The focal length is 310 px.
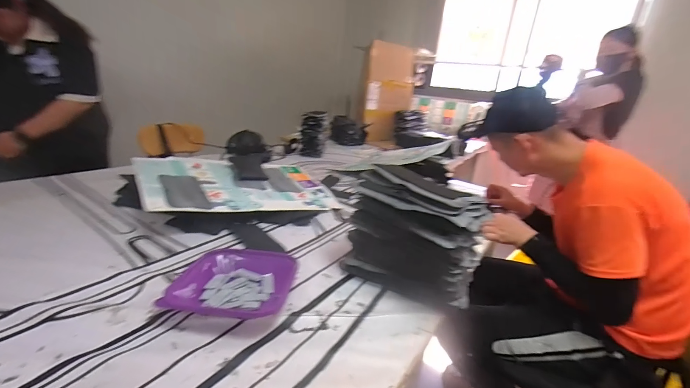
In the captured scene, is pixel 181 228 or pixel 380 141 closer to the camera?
pixel 181 228

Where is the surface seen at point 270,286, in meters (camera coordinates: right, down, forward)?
(-0.134, 0.168, 0.562)

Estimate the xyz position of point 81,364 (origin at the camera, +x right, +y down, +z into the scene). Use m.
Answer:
(-0.345, 0.223, 0.406)

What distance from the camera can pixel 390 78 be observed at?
2053 millimetres

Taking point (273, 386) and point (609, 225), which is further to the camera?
point (609, 225)

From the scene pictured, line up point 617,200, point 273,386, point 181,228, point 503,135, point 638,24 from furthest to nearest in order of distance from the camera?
point 638,24 → point 503,135 → point 181,228 → point 617,200 → point 273,386

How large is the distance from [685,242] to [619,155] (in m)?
0.220

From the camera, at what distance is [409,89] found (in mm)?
2236

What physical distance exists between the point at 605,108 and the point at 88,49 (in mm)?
2518

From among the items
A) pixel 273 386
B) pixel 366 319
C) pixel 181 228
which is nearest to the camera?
pixel 273 386

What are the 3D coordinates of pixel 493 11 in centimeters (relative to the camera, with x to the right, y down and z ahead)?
(110.9, -136.6, 231.8)

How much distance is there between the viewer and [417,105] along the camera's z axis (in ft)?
9.215

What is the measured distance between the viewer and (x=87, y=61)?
1.419 meters

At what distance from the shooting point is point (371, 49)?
6.265 feet

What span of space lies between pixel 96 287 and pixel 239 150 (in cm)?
108.2

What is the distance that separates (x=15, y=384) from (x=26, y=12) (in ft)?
4.565

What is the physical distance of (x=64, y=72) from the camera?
1333 mm

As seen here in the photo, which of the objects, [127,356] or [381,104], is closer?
[127,356]

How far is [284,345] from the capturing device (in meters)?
0.453

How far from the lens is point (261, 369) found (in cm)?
41.5

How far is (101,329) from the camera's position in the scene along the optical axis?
1.510ft

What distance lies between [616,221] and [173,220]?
102.0cm

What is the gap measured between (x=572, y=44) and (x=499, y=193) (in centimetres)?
180.4
